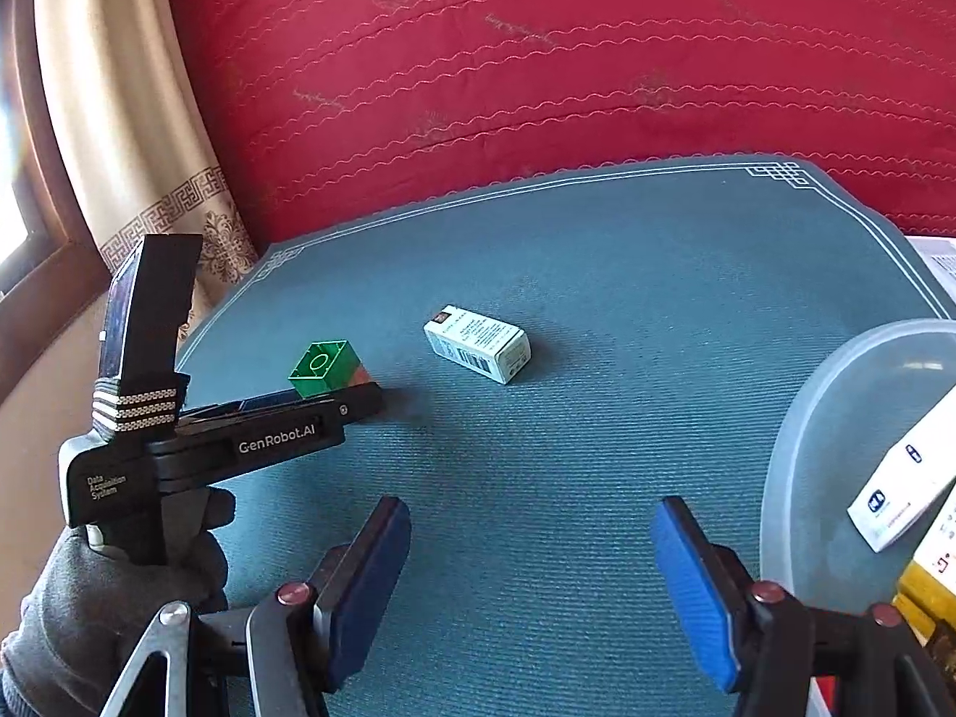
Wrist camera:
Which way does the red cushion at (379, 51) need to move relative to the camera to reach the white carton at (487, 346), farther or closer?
Closer

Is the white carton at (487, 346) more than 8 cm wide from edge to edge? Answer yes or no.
No

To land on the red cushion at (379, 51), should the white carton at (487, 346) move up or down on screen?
Up

